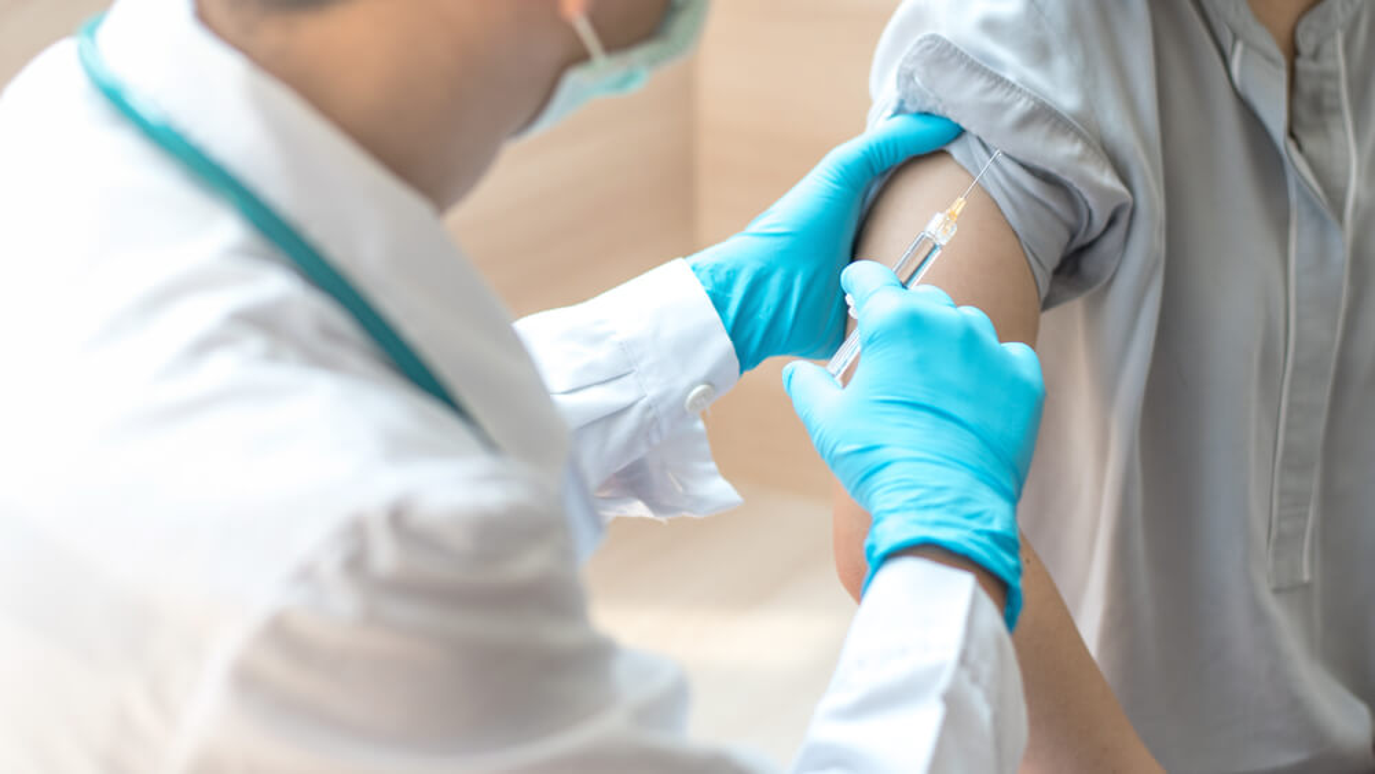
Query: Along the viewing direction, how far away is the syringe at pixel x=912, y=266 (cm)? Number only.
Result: 94.6
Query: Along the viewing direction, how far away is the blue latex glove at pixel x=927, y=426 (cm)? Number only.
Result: 84.6
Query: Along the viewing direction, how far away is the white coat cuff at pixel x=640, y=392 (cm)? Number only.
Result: 95.9
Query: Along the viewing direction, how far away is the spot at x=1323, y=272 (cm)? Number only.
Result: 94.0
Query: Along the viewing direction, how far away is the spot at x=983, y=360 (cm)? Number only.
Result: 85.5
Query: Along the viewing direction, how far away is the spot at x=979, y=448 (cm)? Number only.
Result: 84.6
